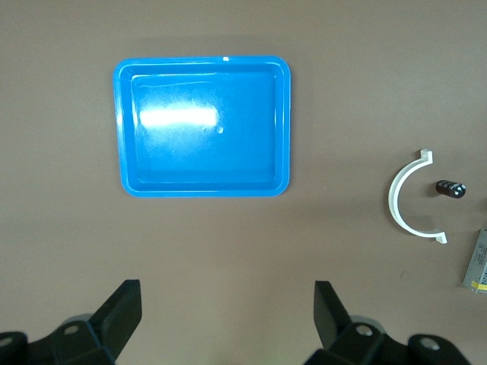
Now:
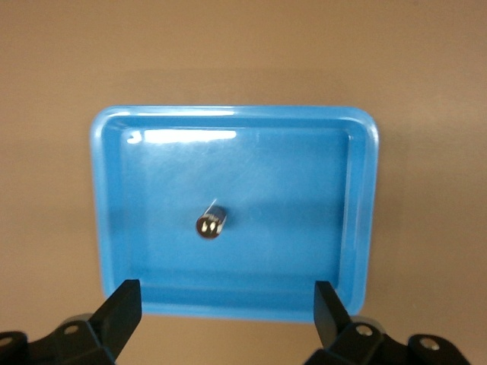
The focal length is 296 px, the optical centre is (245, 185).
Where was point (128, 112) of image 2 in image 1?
[137, 63]
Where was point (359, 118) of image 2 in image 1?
[278, 62]
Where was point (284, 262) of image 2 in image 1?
[240, 161]
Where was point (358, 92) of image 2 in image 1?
[279, 48]
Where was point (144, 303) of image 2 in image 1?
[150, 191]
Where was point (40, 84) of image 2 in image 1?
[77, 49]
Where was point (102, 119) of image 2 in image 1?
[120, 68]
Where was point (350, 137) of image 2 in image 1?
[275, 76]
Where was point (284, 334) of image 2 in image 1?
[243, 212]
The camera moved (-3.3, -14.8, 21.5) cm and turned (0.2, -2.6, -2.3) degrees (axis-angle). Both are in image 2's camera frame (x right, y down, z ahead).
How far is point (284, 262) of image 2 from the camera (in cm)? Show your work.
In image 1: (240, 161)
Lens distortion: small
With the camera's turn undone = (240, 161) rotated by (-0.2, 2.6, 2.3) degrees = (254, 162)
Disparity in y = 162 - 262 = -100 px
Pixels from centre = 162 - 185 = -23 px
Depth = (focal length * move down - pixels from centre * move ahead) / disparity = (296 * (-14.8) - (-23) * 21.5) / (-100) = (-4380.8 - (-494.5)) / (-100) = -3886.3 / (-100) = 38.9 cm
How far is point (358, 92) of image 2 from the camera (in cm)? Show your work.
In image 1: (279, 48)
Lens distortion: small
With the camera's turn undone = (279, 48) rotated by (-0.2, 2.6, 2.3) degrees = (298, 50)
Disparity in x = 298 - 358 = -60 px
Pixels from centre = 298 - 245 = 53 px
Depth = (focal length * move right - pixels from centre * move ahead) / disparity = (296 * (-3.3) - 53 * 21.5) / (-60) = (-976.8 - 1139.5) / (-60) = -2116.3 / (-60) = 35.3 cm
